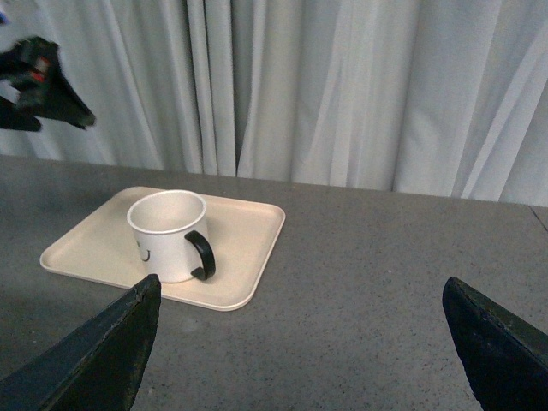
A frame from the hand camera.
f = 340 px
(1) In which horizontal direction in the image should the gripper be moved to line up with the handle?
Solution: Left.
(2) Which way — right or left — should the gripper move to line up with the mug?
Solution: Left.
